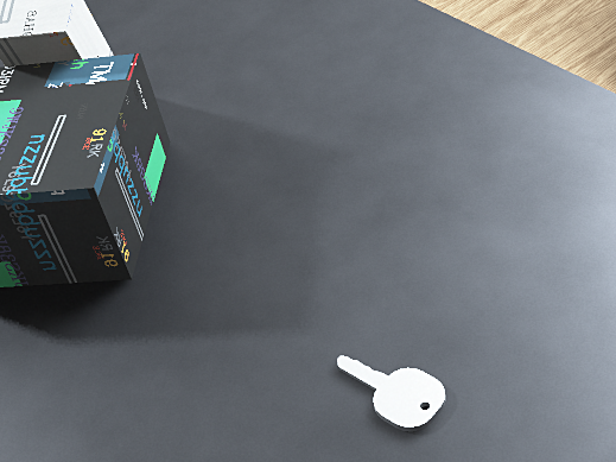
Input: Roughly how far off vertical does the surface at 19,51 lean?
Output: Approximately 16°
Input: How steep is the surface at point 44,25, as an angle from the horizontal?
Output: Approximately 16°
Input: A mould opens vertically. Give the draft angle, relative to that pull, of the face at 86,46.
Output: Approximately 0°
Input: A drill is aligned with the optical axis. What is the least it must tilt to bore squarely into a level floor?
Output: Approximately 47°
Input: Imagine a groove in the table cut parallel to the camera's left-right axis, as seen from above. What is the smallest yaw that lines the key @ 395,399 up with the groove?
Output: Approximately 41°
